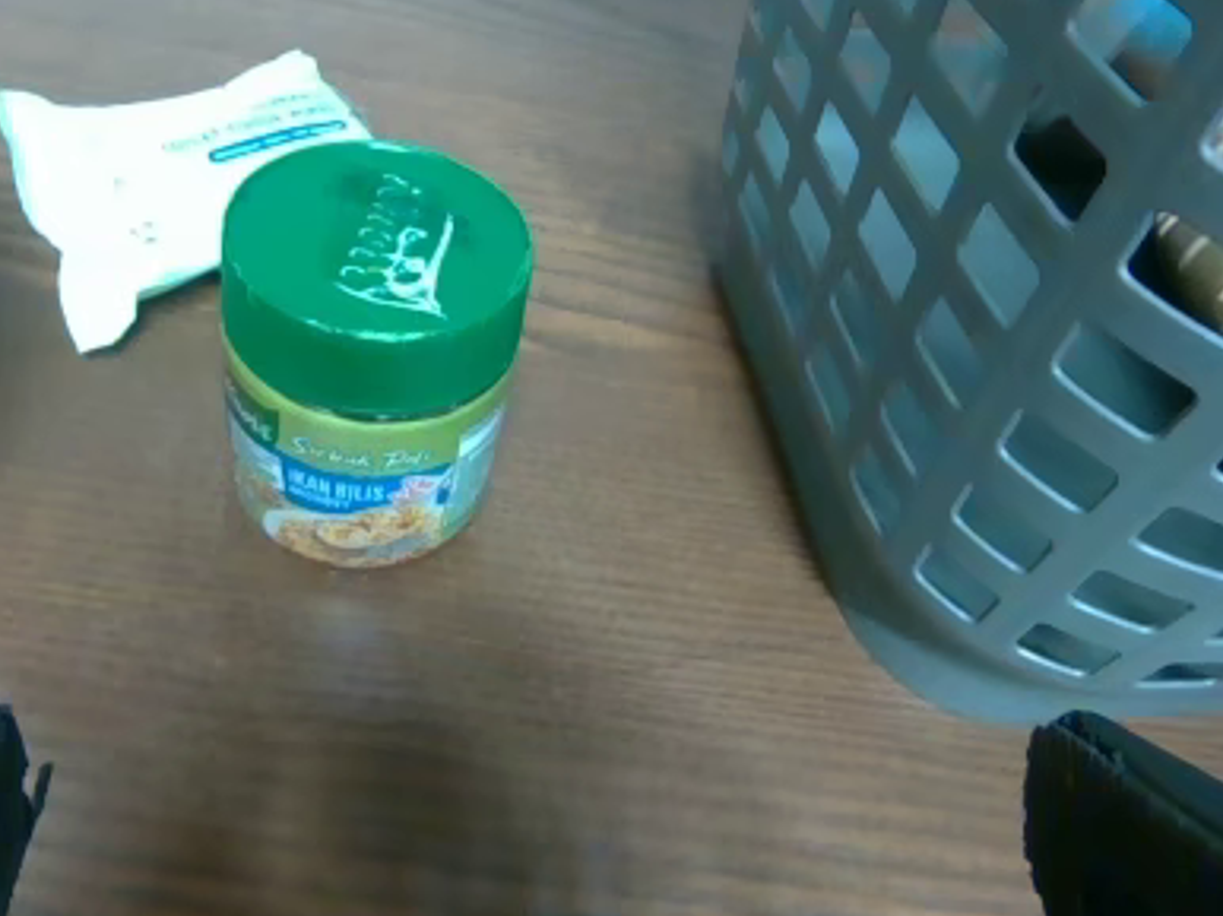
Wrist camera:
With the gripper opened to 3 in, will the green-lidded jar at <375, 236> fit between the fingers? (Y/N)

Y

